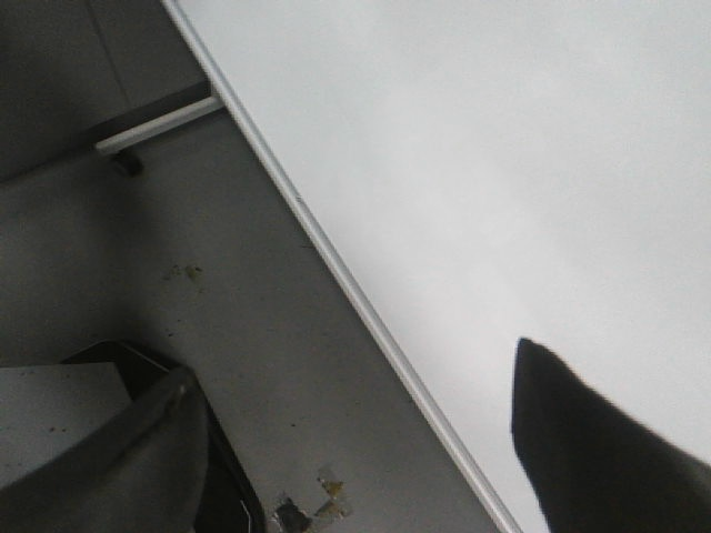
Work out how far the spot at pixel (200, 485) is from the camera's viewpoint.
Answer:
108 millimeters
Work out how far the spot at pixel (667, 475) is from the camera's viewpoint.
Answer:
70 millimeters
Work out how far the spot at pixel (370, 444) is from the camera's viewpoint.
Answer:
1071 millimeters
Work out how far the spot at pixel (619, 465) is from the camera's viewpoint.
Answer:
74 millimeters
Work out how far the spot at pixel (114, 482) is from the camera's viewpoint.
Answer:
75 millimeters
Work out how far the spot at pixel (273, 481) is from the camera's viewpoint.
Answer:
1026 millimeters
